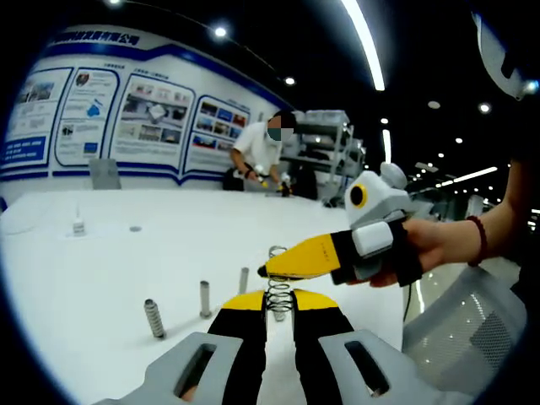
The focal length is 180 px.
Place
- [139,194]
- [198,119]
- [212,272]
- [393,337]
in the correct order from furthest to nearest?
[198,119], [139,194], [212,272], [393,337]

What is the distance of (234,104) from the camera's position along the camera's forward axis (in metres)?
2.357

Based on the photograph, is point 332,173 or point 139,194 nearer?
point 139,194

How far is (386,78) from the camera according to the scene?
1954 mm

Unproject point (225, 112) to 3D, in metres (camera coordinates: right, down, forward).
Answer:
(-0.713, -1.380, 2.299)

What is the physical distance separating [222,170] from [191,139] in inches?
27.87

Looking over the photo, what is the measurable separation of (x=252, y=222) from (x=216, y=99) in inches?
88.20

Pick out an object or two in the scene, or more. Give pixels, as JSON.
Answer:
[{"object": "small steel spring", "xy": [279, 292]}]

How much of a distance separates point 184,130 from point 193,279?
2221 millimetres

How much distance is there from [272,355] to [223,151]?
2.659 metres

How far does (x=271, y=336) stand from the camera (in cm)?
18.7

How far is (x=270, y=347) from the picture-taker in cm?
16.8

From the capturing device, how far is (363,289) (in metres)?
0.321

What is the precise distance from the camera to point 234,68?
6.901 ft

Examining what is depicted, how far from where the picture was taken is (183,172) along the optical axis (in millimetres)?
2110

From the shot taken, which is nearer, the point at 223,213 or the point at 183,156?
the point at 223,213

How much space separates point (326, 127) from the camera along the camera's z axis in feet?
7.659

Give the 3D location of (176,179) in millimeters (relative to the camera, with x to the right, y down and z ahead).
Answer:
(-1265, -356, 2059)
